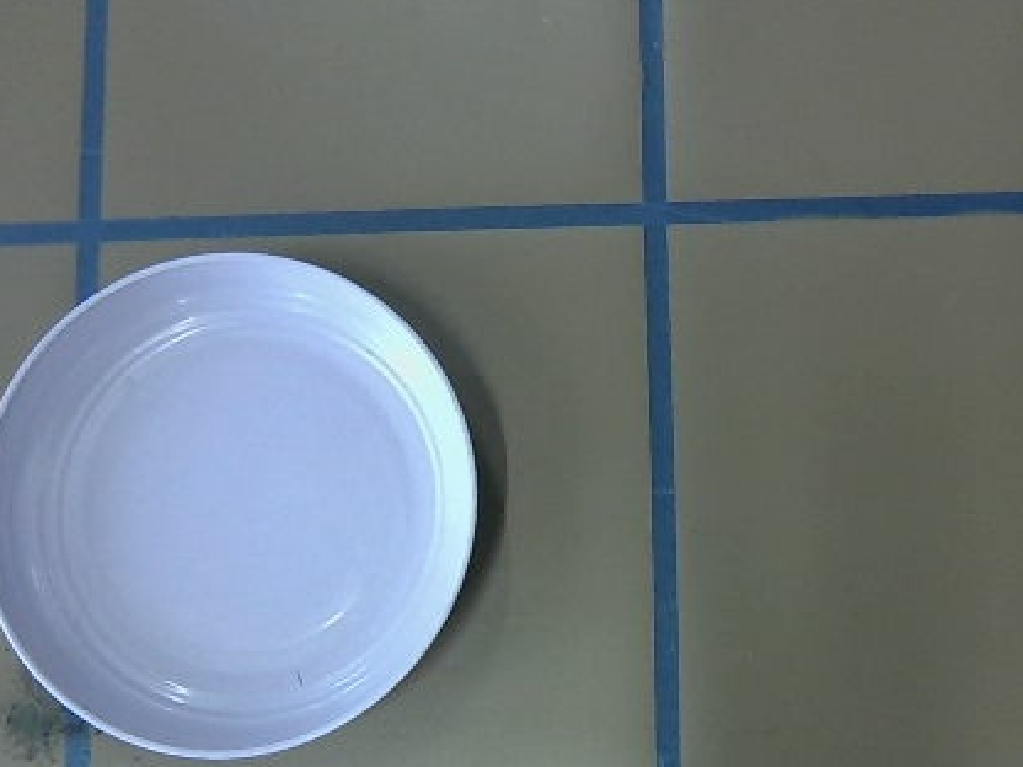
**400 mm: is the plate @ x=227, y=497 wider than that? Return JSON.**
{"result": false}

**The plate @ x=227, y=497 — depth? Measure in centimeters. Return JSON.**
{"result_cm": 46.4}

